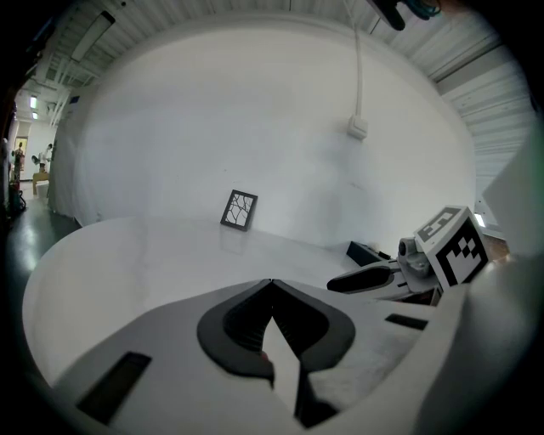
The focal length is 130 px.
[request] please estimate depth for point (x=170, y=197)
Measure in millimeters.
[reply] 551
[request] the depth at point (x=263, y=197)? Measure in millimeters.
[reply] 534
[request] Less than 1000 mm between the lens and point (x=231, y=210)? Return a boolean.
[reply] True
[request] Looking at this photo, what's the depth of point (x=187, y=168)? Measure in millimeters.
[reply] 527
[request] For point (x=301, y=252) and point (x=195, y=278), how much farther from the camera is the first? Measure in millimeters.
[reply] 246
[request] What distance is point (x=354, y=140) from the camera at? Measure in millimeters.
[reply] 475
